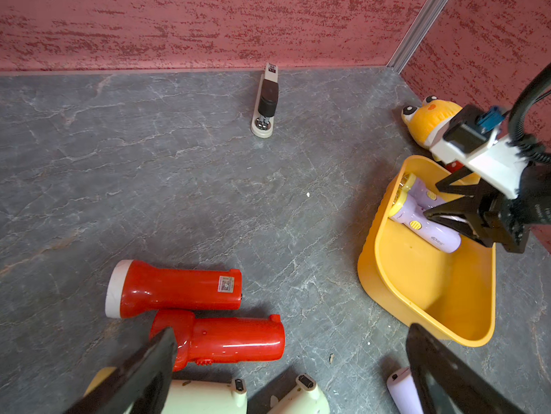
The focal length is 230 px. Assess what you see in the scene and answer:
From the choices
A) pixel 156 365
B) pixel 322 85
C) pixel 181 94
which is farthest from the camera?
pixel 322 85

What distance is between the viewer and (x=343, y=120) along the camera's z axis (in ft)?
1.539

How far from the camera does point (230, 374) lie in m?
0.235

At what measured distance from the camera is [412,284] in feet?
1.070

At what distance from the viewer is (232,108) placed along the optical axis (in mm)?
407

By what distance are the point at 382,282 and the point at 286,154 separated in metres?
0.233

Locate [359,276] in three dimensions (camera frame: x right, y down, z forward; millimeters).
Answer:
(113, 86, 303)

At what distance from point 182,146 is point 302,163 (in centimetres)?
18.5

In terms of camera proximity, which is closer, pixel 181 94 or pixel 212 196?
pixel 212 196

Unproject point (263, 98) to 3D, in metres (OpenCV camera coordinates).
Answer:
(-0.017, -0.152, 0.348)

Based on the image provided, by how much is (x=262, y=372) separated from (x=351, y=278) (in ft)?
0.498

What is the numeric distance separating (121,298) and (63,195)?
15.6cm

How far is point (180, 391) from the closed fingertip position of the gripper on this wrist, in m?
0.158

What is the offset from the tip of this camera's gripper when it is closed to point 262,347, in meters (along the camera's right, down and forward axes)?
(-0.019, 0.074, 0.126)

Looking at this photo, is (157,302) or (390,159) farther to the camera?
(390,159)

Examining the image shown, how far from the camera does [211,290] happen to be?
0.776 feet

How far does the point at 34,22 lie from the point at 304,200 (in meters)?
0.423

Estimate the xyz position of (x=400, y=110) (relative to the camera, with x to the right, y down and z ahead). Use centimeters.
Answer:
(30.5, -22.0, 54.2)

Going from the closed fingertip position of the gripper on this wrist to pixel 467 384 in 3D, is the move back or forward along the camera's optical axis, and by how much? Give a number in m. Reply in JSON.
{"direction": "back", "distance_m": 0.034}

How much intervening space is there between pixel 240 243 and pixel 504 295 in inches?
17.24

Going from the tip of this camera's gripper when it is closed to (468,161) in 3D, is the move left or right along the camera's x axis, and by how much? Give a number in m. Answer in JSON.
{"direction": "right", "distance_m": 0.189}

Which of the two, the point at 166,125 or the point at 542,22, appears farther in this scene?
the point at 542,22

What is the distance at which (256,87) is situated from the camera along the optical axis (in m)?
0.449

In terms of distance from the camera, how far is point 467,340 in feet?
0.779

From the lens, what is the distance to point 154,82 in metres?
0.392

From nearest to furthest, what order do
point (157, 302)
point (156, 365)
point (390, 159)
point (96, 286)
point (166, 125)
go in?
point (156, 365) < point (157, 302) < point (96, 286) < point (166, 125) < point (390, 159)

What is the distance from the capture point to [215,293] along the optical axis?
0.776 feet
